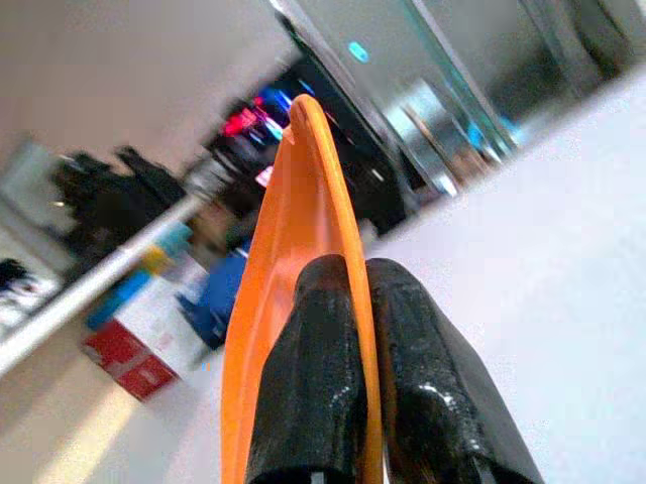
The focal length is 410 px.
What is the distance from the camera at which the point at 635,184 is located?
397mm

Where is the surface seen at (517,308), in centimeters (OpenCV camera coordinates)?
(18.0, 6.5, 36.8)

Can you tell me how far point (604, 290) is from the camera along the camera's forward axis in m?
0.319

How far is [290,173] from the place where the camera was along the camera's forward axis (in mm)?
152

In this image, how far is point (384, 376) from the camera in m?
0.061

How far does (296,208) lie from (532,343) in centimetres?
26.8

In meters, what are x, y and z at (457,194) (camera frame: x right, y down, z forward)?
(0.227, -0.072, 0.672)

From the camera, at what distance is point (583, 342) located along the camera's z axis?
294 millimetres

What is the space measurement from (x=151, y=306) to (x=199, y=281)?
0.142 m

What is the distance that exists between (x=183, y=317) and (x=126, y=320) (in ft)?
0.506

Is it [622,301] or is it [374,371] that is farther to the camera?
[622,301]

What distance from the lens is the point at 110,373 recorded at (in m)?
0.952

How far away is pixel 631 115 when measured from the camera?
0.508 m

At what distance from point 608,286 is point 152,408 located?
830mm

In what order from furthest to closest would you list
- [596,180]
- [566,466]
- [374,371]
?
[596,180] > [566,466] > [374,371]

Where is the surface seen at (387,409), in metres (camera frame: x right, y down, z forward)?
(0.010, 0.026, 0.060)

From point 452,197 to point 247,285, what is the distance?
1.782 feet

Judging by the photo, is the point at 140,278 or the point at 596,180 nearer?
the point at 596,180

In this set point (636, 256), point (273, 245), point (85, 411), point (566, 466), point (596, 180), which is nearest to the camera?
point (273, 245)

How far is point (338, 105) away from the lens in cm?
114.7

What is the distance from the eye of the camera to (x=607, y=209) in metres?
0.395

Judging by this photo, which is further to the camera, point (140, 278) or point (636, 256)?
point (140, 278)

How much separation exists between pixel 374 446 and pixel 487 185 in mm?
628
